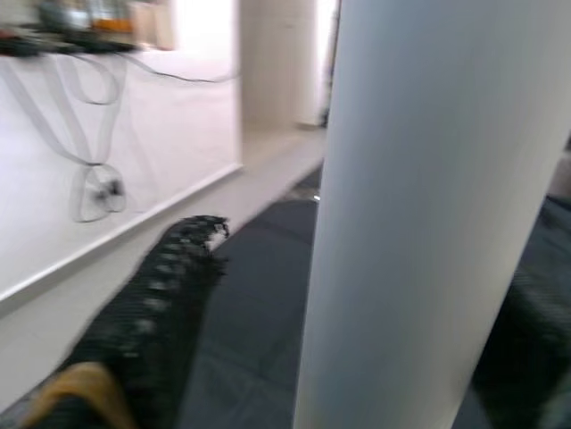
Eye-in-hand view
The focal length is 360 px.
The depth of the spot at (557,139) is 6.0 cm.
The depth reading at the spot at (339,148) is 6.2 cm.
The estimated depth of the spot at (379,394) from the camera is 6.8 cm.
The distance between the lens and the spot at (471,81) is 5.5 cm.
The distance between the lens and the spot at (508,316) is 6.4 cm.
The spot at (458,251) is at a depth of 5.8 cm.
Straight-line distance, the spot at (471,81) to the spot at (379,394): 5.7 cm.
